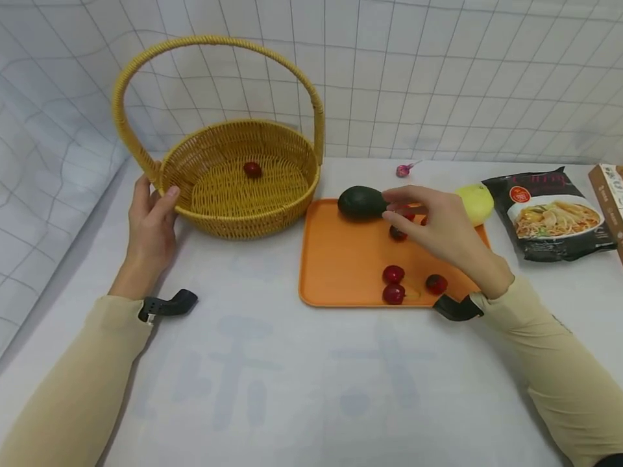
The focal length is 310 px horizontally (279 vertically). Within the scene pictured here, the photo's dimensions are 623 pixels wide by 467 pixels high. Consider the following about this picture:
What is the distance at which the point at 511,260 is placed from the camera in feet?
1.529

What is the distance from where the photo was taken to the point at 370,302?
0.445 m

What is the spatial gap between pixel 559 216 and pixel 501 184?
10.9 cm

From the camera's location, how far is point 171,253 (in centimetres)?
51.1

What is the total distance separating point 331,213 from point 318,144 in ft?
0.419

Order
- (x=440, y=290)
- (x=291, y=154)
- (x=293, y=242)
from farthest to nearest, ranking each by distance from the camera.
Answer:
(x=291, y=154) → (x=293, y=242) → (x=440, y=290)

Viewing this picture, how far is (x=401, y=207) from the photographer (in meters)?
0.448

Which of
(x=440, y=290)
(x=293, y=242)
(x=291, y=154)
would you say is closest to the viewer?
(x=440, y=290)

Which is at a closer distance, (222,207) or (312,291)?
(312,291)

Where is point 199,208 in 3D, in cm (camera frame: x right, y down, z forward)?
(-18.9, -4.7, 56.7)

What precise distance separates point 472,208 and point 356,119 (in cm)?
27.1

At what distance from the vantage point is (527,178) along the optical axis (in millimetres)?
503

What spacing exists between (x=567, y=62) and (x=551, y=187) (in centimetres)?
21.2

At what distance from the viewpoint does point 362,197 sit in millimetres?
502

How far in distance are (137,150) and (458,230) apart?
42.8 centimetres

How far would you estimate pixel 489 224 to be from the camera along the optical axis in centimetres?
50.0

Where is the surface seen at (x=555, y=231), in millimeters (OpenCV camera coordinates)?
(389, -4, 446)

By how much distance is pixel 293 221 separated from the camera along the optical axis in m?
0.532

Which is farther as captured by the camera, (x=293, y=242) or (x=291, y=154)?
(x=291, y=154)

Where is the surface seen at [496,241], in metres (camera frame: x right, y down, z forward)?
(0.309, 0.014, 0.481)

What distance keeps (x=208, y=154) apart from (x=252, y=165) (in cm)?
9.5

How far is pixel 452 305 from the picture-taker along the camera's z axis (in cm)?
37.2
